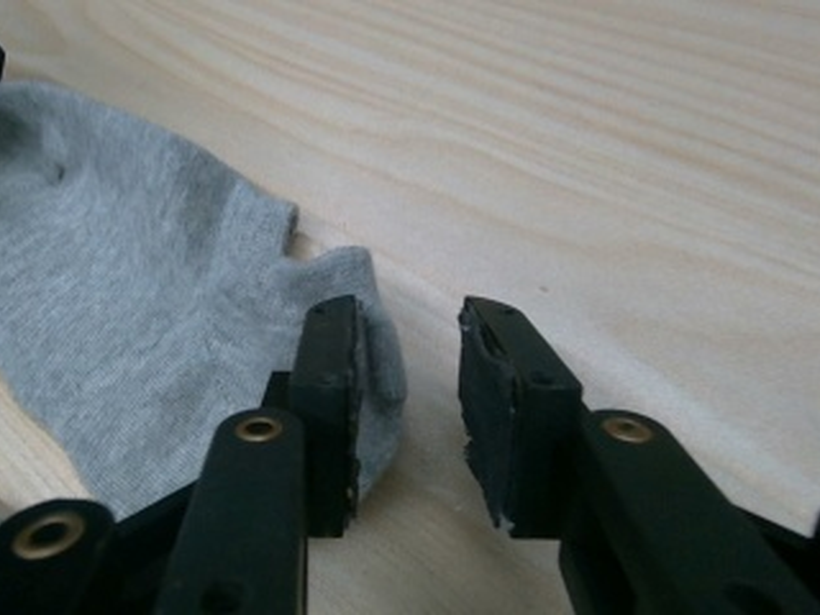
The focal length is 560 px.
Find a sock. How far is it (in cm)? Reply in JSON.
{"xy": [98, 247], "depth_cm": 14.6}
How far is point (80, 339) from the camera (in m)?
0.131
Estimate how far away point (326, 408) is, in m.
0.072
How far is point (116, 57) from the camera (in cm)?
19.1
